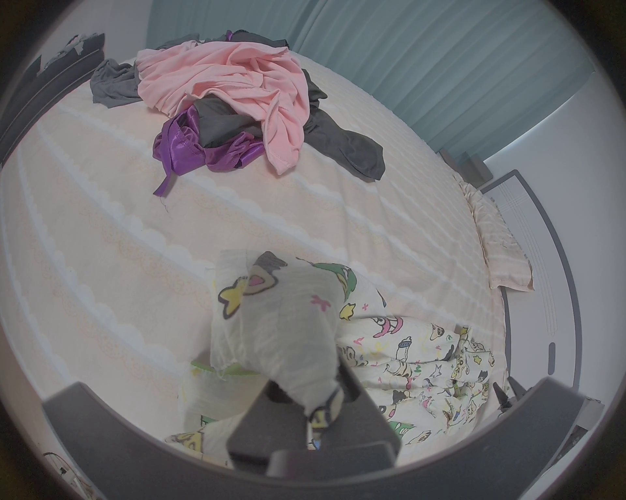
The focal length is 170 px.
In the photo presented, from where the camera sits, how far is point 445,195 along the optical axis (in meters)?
0.524

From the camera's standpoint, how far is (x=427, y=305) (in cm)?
23.4

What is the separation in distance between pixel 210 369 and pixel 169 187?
172 millimetres

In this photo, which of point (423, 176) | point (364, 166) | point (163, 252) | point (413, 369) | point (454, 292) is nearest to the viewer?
point (163, 252)

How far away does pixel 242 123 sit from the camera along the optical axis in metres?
0.145

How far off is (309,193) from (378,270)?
13.3 centimetres

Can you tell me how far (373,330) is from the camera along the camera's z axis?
0.147 m

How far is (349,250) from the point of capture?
200 mm

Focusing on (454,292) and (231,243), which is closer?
(231,243)

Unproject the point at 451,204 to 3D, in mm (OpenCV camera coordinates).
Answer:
(532, -176, 521)

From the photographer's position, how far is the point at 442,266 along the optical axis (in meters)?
0.302

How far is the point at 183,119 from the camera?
0.129 m

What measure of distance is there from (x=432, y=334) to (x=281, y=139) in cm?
32.1

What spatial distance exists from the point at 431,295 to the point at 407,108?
4.560ft

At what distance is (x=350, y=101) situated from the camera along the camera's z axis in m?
0.475

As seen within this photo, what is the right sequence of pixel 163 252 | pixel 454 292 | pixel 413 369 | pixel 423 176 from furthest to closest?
1. pixel 423 176
2. pixel 454 292
3. pixel 413 369
4. pixel 163 252

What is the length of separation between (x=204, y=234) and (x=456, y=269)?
0.505 meters

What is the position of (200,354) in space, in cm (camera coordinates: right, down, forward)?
(-8.5, 7.9, 10.2)

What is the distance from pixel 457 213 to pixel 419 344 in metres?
0.620

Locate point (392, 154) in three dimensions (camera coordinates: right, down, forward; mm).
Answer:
(224, -268, 404)

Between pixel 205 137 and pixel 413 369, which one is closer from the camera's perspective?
pixel 205 137

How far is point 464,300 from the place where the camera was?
0.310 m

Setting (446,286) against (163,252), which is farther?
(446,286)
